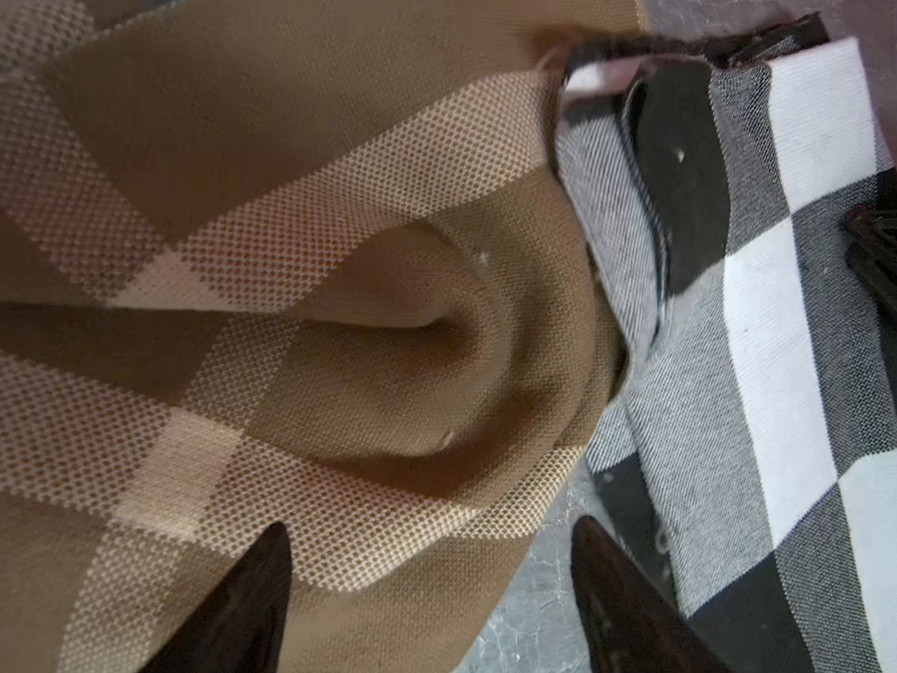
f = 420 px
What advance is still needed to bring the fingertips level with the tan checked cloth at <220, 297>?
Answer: 1.8 in.
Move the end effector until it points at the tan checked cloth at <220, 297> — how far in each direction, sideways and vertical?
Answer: Left: 2.4 in, up: 1.4 in.
